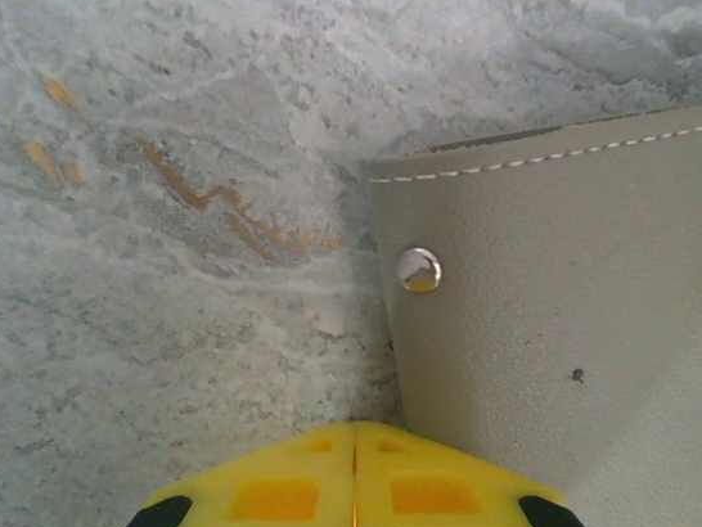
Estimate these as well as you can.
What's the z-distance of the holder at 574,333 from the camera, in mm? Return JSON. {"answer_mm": 73}
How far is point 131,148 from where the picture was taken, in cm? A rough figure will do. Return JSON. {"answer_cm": 7}
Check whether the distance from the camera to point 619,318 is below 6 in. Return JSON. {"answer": true}
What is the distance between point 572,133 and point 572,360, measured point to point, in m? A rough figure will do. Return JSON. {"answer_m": 0.03}
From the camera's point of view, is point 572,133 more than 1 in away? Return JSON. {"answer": true}
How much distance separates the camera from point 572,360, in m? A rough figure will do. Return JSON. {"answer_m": 0.07}
